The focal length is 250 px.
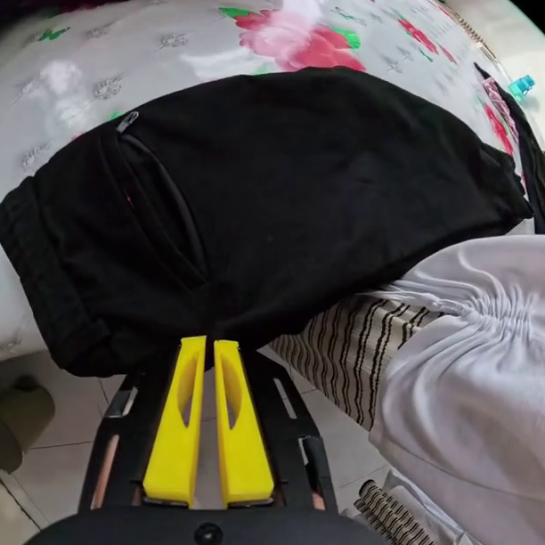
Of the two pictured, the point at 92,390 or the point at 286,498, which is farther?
the point at 92,390

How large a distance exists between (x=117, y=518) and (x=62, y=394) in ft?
3.729

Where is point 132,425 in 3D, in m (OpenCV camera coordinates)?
(-0.043, 0.046, 0.058)

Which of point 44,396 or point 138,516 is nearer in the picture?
point 138,516

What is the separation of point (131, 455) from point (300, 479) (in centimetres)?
5.0

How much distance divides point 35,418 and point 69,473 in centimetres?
46.1

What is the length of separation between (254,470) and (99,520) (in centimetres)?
4.3

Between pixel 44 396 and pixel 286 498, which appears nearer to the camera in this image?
pixel 286 498

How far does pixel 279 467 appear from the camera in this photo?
5.6cm

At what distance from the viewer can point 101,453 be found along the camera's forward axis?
46 millimetres

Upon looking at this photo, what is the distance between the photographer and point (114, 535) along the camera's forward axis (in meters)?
0.024

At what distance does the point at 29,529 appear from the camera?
15.36 inches

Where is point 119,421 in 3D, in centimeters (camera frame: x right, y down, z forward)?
(-4.7, 4.5, 5.8)

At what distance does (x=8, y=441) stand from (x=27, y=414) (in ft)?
0.456

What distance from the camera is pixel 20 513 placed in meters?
0.414

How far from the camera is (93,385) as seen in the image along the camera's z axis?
2.449ft

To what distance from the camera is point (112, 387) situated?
2.538 ft

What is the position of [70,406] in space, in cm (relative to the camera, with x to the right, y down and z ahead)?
(-83.3, 52.0, 69.8)

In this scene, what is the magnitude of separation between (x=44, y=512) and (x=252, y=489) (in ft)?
5.817

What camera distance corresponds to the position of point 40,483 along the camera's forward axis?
556 millimetres

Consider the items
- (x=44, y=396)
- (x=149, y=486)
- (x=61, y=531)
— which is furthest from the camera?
(x=44, y=396)

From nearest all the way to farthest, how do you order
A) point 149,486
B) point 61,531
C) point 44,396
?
1. point 61,531
2. point 149,486
3. point 44,396

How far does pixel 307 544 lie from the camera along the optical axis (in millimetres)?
32
